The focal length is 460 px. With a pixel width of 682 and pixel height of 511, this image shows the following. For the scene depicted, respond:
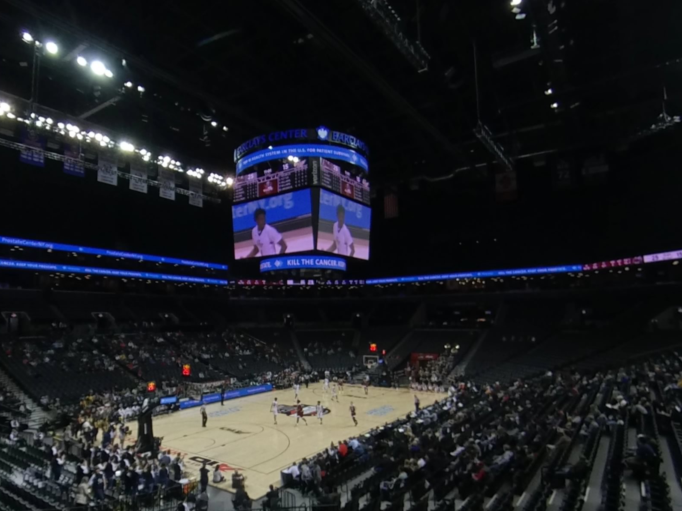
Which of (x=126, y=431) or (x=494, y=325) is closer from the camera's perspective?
(x=126, y=431)

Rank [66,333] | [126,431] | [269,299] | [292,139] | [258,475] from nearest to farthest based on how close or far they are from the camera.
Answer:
[258,475]
[126,431]
[292,139]
[66,333]
[269,299]

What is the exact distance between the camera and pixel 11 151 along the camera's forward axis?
26302 millimetres

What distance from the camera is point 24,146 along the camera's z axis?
1882 cm

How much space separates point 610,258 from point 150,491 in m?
36.0

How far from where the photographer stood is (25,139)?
18.7 meters

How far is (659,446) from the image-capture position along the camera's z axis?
11025 millimetres

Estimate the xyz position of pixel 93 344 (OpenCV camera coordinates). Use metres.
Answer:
(-16.45, 5.88, 27.84)

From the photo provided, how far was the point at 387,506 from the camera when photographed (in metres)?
9.74

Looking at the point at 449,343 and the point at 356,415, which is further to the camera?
the point at 449,343

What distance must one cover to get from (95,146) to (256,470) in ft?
53.4

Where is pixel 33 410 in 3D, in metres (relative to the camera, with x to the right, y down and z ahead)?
(-14.17, 7.14, 18.88)

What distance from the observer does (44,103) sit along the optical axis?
59.8ft

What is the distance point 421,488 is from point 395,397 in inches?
794

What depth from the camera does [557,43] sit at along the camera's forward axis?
1643cm

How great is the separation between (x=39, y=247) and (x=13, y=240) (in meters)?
1.81

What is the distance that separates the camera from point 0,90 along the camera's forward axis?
638 inches

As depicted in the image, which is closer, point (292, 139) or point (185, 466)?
point (185, 466)

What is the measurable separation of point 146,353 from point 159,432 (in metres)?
10.9

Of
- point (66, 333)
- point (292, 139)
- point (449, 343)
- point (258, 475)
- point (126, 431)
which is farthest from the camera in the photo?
point (449, 343)

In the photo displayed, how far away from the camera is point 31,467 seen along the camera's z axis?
10.9 meters

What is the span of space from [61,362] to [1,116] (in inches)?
551

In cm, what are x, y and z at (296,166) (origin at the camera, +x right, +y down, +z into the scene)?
(-235, -422, 2192)
